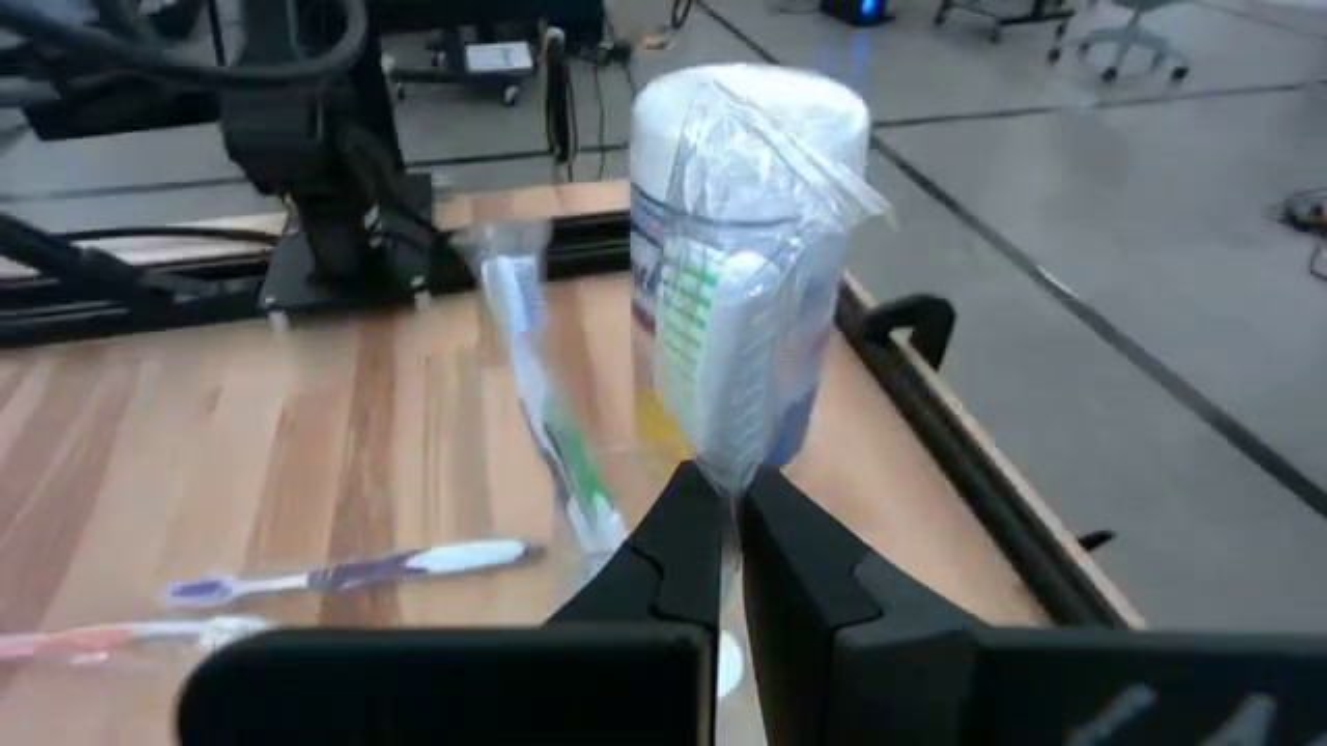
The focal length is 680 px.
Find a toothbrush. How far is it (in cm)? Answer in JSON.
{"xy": [214, 591], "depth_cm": 33.9}
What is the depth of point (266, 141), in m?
0.432
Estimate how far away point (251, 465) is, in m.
0.413
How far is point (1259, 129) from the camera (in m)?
3.170
